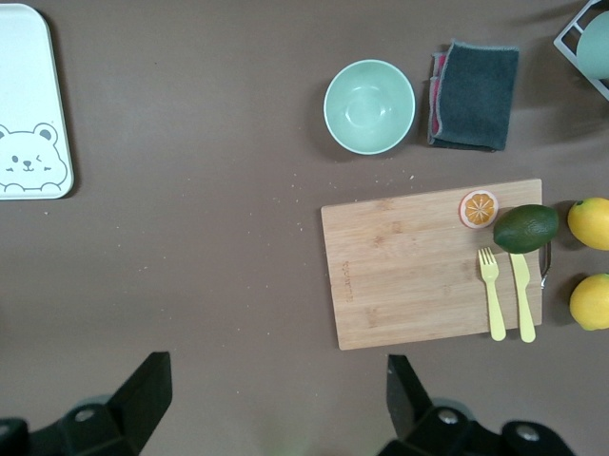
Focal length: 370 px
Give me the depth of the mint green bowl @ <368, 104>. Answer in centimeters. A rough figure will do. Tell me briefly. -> The depth of the mint green bowl @ <368, 104> is 52 centimeters.
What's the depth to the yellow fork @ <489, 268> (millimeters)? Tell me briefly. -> The estimated depth of the yellow fork @ <489, 268> from the camera is 554 millimeters.
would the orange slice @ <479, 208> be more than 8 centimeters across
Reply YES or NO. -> NO.
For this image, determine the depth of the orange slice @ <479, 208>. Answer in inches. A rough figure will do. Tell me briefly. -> Seen from the camera, the orange slice @ <479, 208> lies at a depth of 21 inches.
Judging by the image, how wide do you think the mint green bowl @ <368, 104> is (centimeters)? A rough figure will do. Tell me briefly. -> From the image, the width of the mint green bowl @ <368, 104> is estimated at 12 centimeters.
